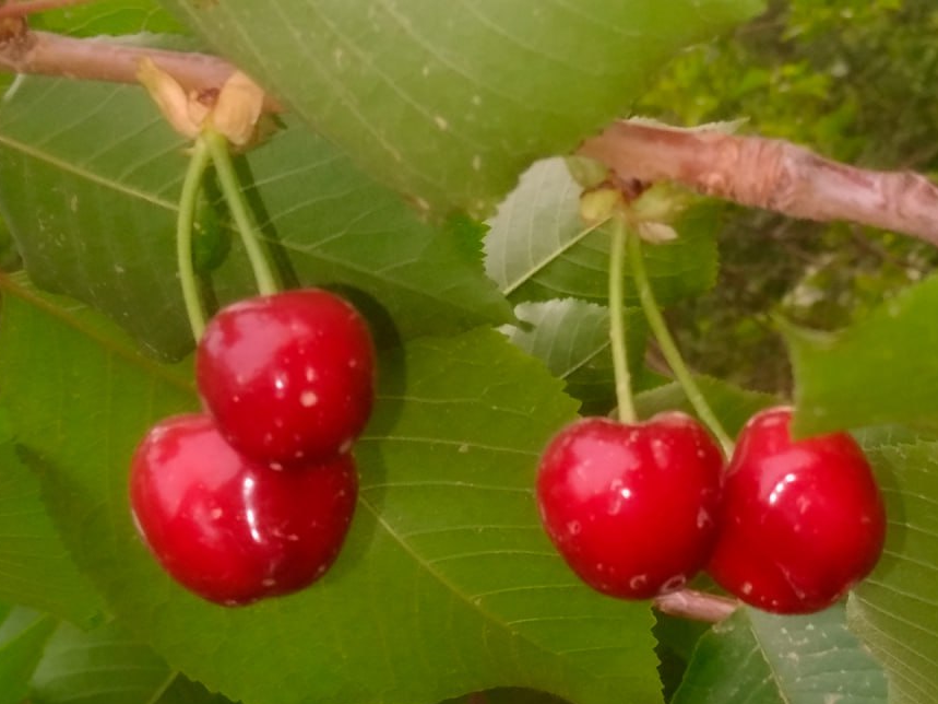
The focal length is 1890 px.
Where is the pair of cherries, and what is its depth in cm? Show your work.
Pixel: (713, 508)
Opposite edges: (537, 492), (883, 528)
Apparent size = √((883 - 537)² + (528 - 492)²) = 348 px
Actual size ≈ 4.1 cm
Depth = focal length · actual size / apparent size = 1890 · 4.1 / 348 = 22.3 cm
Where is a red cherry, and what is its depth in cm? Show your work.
Pixel: (237, 513)
Opposite edges: (133, 482), (340, 543)
Apparent size = √((340 - 133)² + (543 - 482)²) = 216 px
Actual size ≈ 2.6 cm
Depth = focal length · actual size / apparent size = 1890 · 2.6 / 216 = 22.8 cm
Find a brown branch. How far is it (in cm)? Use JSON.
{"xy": [809, 188], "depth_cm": 20.7}
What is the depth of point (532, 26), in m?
0.19
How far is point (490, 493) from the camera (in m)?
0.28
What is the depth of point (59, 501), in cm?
29.4
